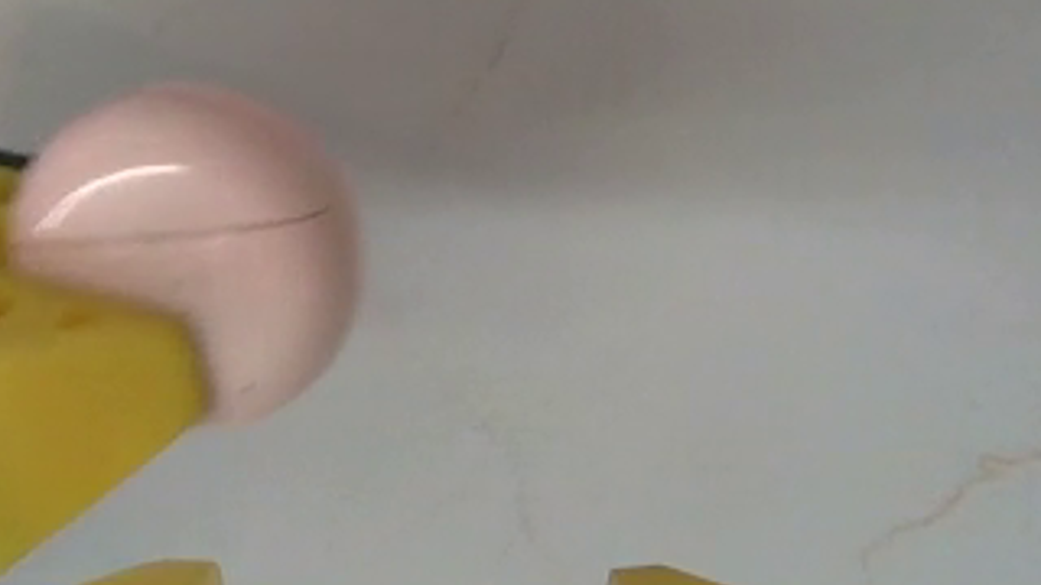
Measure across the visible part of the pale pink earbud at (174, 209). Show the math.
Physical size ≈ 4.6 cm
Opposite edges: (65, 128), (344, 337)
Size in the image = sqrt((344 - 65)^2 + (337 - 128)^2) = 349 px
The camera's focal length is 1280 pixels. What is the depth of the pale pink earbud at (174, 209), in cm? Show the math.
Depth = focal length * physical size / size in the image = 1280 * 4.6 / 349 = 16.9 cm
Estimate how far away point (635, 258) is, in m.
0.29
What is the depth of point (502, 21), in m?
0.34
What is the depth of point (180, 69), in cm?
46.0
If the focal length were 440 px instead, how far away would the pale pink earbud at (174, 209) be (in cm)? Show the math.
Depth = focal length * physical size / size in the image = 440 * 4.6 / 349 = 5.8 cm
